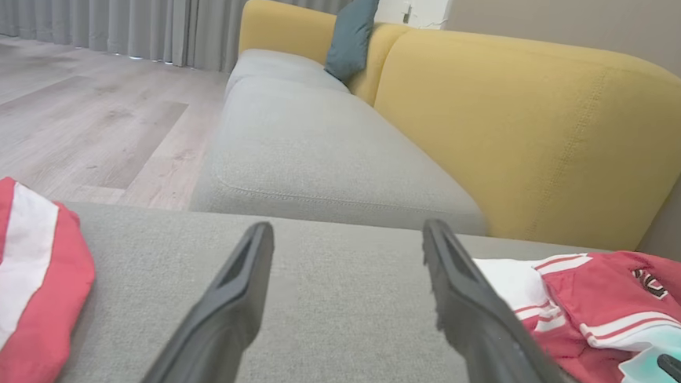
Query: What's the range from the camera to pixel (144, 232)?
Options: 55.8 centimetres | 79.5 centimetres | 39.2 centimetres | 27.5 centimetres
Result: 39.2 centimetres
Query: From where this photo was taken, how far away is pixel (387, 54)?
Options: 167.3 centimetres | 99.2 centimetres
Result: 167.3 centimetres
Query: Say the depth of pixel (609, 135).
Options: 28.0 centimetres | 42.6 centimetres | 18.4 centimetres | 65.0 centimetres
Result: 65.0 centimetres
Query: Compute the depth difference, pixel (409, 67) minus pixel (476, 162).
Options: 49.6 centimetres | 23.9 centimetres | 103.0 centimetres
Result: 49.6 centimetres
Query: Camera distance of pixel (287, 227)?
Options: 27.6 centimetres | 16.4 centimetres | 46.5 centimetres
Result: 46.5 centimetres
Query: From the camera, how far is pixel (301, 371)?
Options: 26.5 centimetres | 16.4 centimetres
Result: 26.5 centimetres
